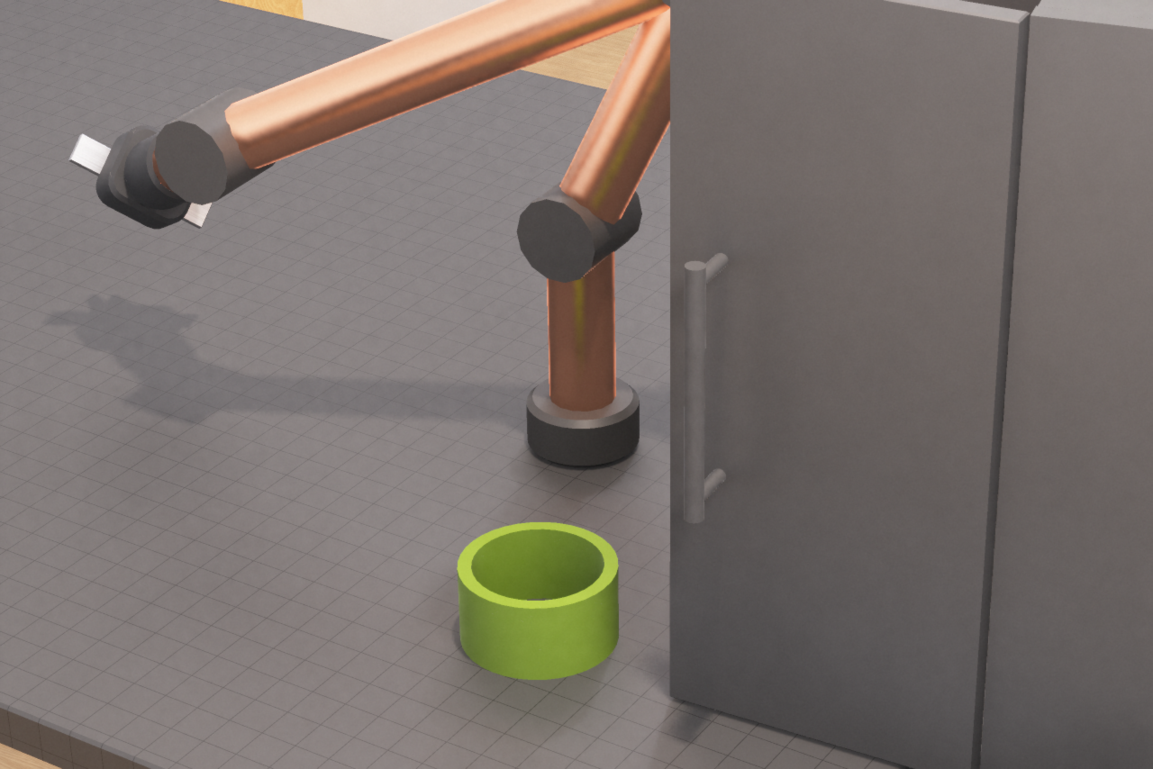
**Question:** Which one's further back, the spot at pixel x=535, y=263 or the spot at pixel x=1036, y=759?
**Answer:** It would be the spot at pixel x=535, y=263.

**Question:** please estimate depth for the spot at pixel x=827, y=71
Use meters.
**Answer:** Close to 1.32 m.

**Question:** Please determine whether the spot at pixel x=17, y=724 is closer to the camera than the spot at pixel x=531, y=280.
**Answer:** yep

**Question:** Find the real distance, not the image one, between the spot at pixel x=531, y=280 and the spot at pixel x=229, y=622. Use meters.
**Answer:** Roughly 0.47 m.

